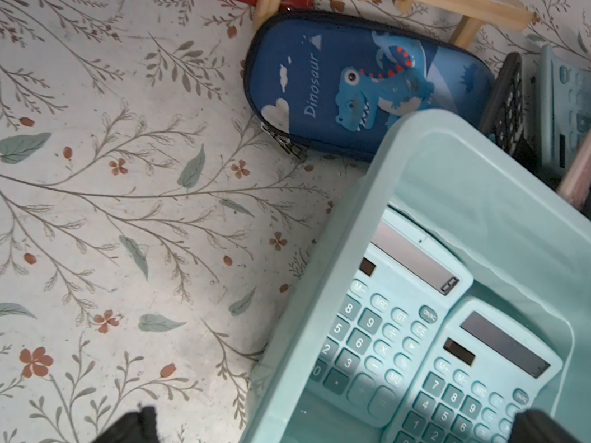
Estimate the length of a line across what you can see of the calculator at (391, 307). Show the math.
True size: about 14.5 cm
Edges: (334, 404), (433, 238)
Size in pixels = sqrt((433 - 334)^2 + (404 - 238)^2) = 193 px
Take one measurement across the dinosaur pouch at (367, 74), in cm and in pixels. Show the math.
True size: about 10.7 cm
Edges: (347, 156), (380, 24)
Size in pixels = sqrt((380 - 347)^2 + (156 - 24)^2) = 136 px
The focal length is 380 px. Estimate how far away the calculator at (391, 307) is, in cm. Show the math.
Distance = focal length * true size / size in pixels = 380 * 14.5 / 193 = 28.5 cm
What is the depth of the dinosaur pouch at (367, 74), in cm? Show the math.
Distance = focal length * true size / size in pixels = 380 * 10.7 / 136 = 29.9 cm
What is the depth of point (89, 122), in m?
0.272
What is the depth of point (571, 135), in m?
0.396
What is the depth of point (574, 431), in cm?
30.5
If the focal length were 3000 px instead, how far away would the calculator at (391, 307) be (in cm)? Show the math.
Distance = focal length * true size / size in pixels = 3000 * 14.5 / 193 = 225.4 cm
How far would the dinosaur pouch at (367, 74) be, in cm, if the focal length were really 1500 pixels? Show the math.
Distance = focal length * true size / size in pixels = 1500 * 10.7 / 136 = 118.0 cm
